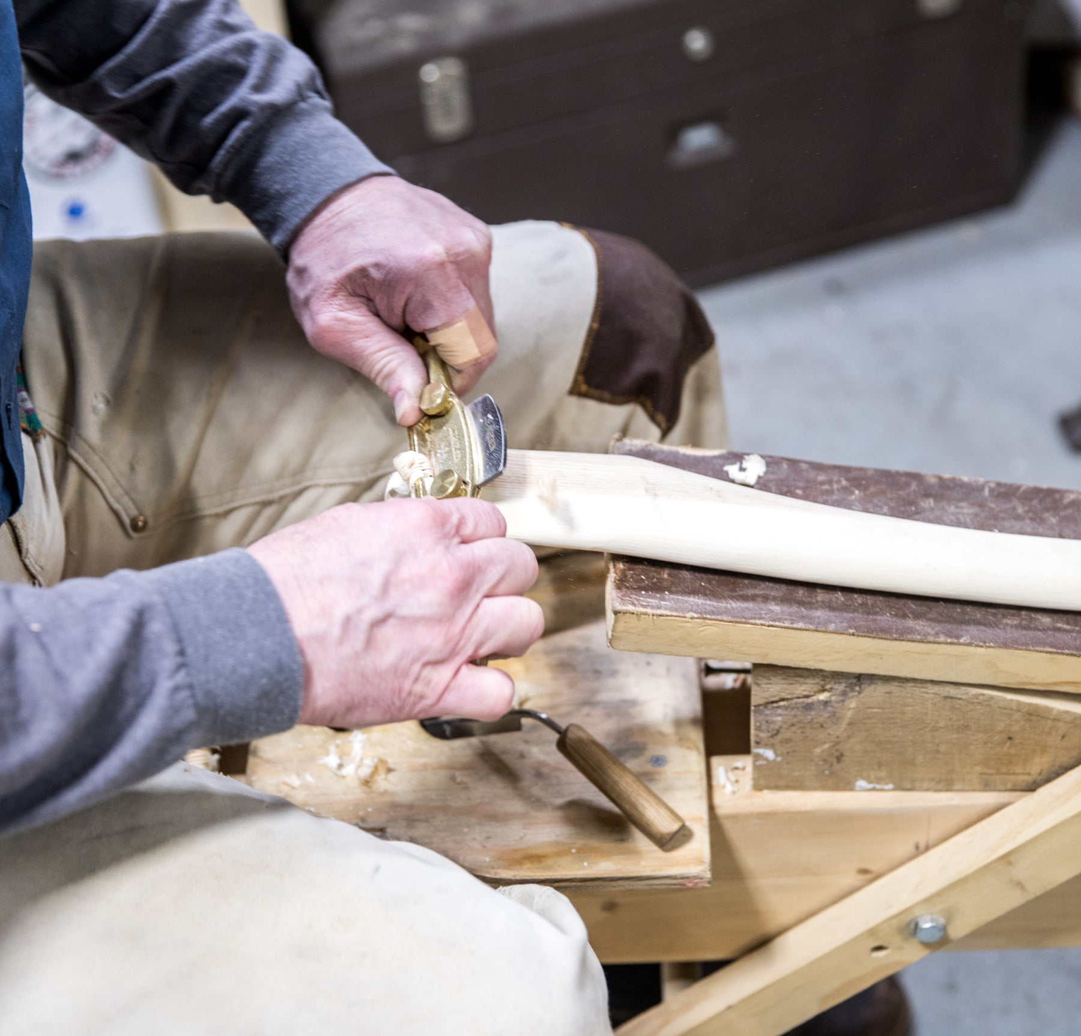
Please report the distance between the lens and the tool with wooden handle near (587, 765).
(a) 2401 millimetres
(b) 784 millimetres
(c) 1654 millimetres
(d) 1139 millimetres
(b) 784 millimetres
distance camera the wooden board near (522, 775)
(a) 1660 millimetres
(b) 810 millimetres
(b) 810 millimetres
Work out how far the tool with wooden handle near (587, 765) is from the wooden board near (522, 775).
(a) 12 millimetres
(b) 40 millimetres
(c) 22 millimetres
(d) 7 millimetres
(b) 40 millimetres
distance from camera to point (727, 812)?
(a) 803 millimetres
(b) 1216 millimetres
(a) 803 millimetres
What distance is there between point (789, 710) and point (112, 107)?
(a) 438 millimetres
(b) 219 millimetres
(a) 438 millimetres
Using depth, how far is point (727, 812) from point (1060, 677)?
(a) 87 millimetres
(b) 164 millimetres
(b) 164 millimetres
